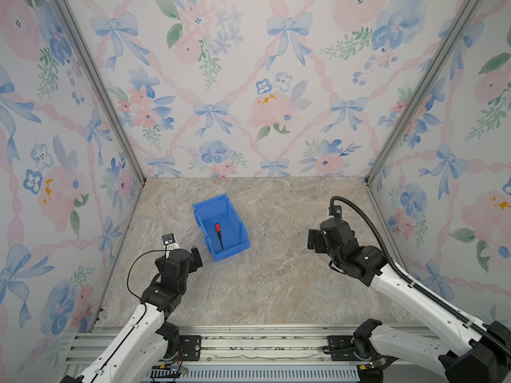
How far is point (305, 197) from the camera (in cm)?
114.9
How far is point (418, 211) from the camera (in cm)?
92.4
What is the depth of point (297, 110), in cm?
97.5
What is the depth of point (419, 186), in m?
0.92
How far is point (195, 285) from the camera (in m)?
0.89
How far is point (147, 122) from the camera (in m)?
1.01
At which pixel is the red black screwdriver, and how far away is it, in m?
(218, 228), 1.023 m
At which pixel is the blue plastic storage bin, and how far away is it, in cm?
(219, 209), 105.1 cm
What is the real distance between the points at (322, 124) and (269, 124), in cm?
22.8
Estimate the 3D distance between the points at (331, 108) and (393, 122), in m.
0.28
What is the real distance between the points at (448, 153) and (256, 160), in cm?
72.6
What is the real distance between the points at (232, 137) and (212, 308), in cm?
70.8
